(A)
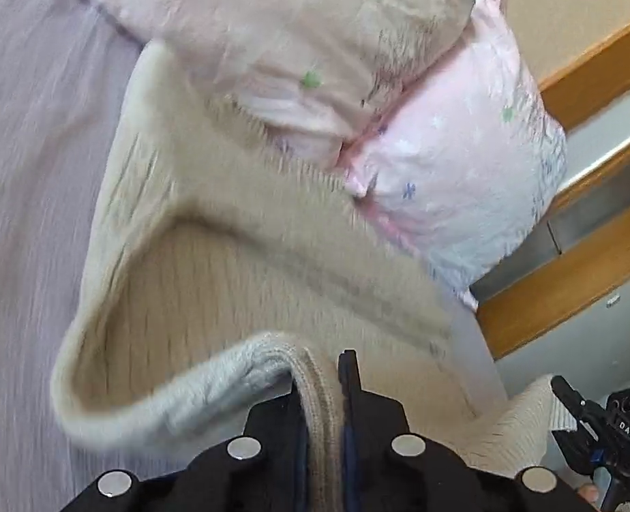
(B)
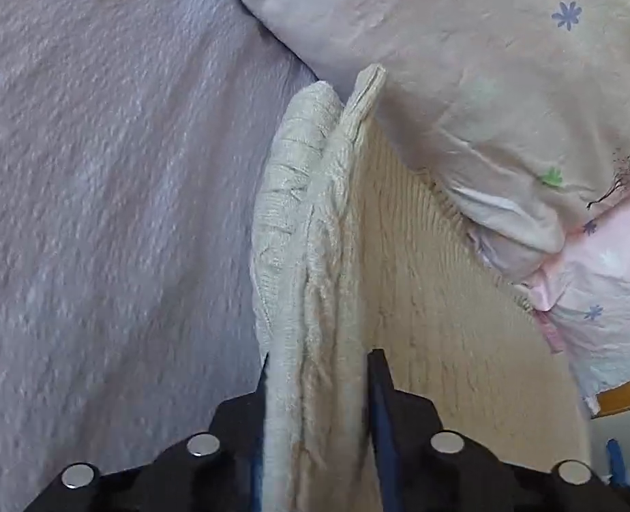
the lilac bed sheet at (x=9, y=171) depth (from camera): 0.08m
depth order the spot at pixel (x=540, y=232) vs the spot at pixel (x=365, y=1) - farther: the spot at pixel (x=540, y=232)
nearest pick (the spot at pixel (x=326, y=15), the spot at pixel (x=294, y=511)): the spot at pixel (x=294, y=511)
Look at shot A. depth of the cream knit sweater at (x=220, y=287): 0.24m
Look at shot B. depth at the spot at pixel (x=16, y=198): 0.08m
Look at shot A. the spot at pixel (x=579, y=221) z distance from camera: 1.70m
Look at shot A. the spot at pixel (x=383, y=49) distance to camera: 0.44m
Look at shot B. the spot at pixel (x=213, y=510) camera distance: 0.07m
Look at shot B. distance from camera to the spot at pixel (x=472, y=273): 0.27m
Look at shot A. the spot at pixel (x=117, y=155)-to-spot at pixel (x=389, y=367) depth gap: 0.15m
